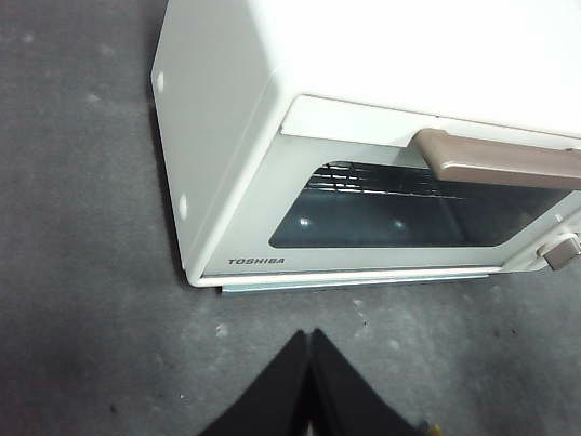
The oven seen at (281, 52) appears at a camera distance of 21.0 centimeters.
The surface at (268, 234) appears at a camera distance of 30.3 centimeters.
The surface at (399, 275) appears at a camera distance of 41.3 centimeters.
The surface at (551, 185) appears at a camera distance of 27.8 centimeters.
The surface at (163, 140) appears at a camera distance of 38.9 centimeters.
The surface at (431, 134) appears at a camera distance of 24.5 centimeters.
